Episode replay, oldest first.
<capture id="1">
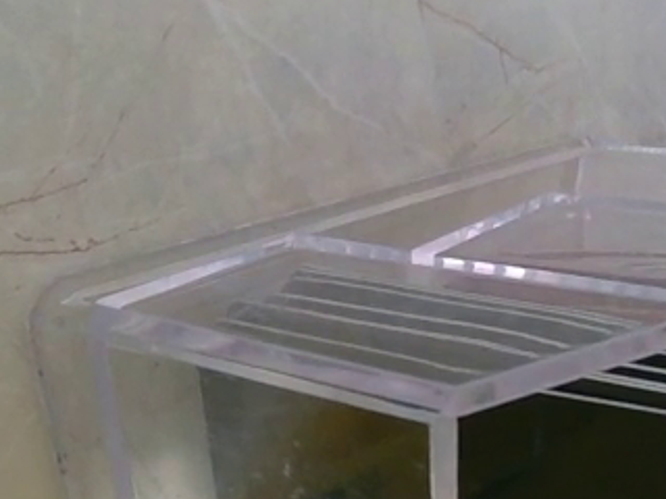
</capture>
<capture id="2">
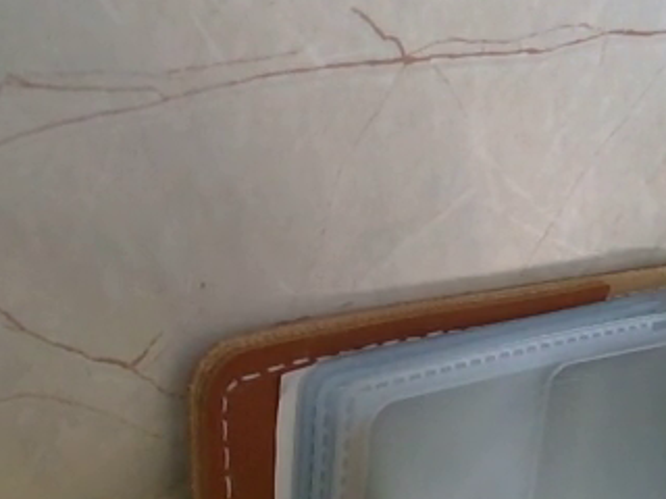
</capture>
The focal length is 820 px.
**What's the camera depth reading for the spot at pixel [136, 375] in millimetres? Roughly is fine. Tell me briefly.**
Looks like 75 mm.

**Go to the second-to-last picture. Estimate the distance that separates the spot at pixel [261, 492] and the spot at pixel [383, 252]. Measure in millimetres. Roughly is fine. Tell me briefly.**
Somewhere around 36 mm.

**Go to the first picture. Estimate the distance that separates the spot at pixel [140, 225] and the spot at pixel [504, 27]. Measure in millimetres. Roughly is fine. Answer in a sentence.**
It comes to 63 mm.

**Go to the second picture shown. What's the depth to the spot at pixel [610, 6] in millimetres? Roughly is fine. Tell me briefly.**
About 96 mm from the camera.

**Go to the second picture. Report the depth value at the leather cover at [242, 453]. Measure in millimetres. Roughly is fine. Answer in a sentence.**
The leather cover at [242, 453] sits about 78 mm away.

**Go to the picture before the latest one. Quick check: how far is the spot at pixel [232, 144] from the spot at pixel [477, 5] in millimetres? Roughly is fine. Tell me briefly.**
Somewhere around 43 mm.

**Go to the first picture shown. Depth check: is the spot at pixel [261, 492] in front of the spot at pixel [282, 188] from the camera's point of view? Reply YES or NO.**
YES.

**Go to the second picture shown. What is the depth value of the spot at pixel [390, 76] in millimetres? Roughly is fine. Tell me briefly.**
Roughly 82 mm.

